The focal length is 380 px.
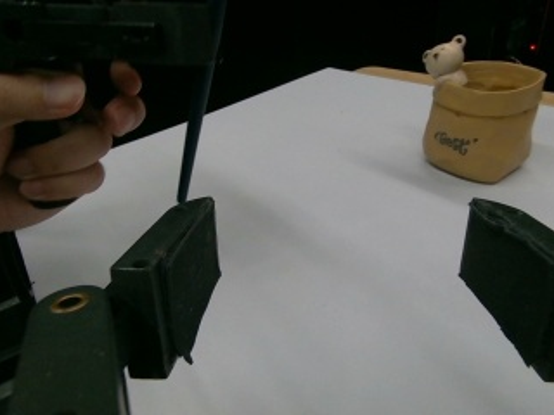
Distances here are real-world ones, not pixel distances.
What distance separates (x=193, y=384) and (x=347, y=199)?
179 millimetres

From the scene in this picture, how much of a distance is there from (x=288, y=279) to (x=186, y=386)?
0.086m

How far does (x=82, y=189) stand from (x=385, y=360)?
0.620ft

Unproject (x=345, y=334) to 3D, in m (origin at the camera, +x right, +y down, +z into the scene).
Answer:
(0.038, 0.070, 0.203)

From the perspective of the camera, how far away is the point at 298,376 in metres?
0.189

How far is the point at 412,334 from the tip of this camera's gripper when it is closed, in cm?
11.7

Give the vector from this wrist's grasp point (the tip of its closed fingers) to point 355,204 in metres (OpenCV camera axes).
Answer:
(0.046, -0.009, 0.188)

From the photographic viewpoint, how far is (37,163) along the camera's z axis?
20.1 cm

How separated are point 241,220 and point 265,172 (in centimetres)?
7.7

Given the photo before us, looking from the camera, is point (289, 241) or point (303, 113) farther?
point (303, 113)

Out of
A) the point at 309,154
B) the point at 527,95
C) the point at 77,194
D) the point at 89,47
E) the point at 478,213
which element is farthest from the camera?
the point at 309,154

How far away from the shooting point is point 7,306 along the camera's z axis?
0.266m

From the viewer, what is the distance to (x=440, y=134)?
0.975 feet

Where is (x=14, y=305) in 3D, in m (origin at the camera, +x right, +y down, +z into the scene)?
(-0.176, 0.066, 0.267)

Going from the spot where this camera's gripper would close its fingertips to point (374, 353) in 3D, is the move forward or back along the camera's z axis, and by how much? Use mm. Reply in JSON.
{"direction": "forward", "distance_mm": 79}

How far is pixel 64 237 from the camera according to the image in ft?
1.092

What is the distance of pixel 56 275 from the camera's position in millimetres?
293

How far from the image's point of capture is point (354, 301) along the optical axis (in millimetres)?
220

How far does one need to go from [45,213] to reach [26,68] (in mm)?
99

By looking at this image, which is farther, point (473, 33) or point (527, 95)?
point (473, 33)

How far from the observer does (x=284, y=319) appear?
0.721 ft

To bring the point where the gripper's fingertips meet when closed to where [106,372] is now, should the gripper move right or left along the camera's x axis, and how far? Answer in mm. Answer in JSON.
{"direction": "left", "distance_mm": 40}

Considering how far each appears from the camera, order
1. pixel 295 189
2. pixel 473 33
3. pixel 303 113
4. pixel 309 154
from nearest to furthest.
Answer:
pixel 295 189
pixel 309 154
pixel 303 113
pixel 473 33

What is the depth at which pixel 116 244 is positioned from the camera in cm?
31.2

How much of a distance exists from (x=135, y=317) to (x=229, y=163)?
13.22 inches

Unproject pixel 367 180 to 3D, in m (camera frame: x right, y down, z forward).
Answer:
(0.080, -0.024, 0.325)
